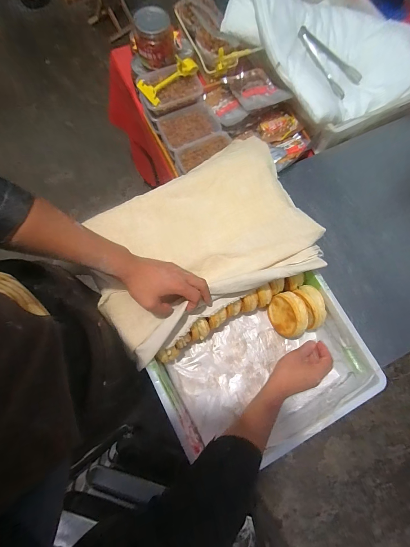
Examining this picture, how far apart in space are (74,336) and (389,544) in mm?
1761

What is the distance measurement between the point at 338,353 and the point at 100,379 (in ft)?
1.633

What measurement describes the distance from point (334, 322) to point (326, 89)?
2.370 feet

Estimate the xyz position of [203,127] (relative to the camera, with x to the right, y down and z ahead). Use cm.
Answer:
(0.0, -43.9, 86.5)

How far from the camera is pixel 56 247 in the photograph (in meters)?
0.403

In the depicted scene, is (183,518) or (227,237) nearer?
(183,518)

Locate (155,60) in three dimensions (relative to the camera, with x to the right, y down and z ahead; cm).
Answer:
(-14.1, -62.5, 86.8)

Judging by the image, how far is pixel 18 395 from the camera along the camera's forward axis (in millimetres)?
221

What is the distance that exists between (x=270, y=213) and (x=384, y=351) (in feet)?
1.471

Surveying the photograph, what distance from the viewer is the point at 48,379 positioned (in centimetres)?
25.5

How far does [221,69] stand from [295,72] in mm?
248

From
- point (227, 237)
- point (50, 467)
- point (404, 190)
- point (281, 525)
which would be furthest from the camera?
point (281, 525)

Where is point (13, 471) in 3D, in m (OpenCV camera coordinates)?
(-0.134, 0.140, 0.194)

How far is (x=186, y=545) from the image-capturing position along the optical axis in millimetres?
407

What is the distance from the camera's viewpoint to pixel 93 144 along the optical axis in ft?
6.465

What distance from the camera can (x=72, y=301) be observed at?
1.513 feet

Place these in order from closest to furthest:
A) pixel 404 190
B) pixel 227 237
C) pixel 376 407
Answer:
pixel 227 237 < pixel 404 190 < pixel 376 407

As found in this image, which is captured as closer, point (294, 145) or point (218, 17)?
point (294, 145)

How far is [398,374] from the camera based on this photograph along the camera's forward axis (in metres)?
1.410

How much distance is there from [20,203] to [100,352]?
24.8 centimetres

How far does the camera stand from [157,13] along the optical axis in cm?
85.2

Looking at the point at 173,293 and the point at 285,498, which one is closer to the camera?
the point at 173,293

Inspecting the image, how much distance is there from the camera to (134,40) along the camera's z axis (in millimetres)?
920
